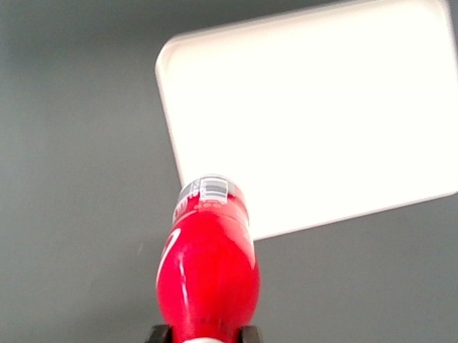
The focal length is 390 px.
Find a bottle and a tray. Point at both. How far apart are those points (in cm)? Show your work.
Bottle: at (207, 272), depth ≈ 16.4 cm
Tray: at (353, 122), depth ≈ 50.7 cm
Offset in the image plane ≈ 22.7 cm
Depth offset = 50.7 − 16.4 = 34.3 cm
Distance = √(offset in the image plane² + depth offset²) = √(22.7² + 34.3²) = 41.1 cm
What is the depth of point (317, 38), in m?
0.497
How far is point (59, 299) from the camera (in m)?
0.500
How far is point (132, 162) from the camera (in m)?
0.494
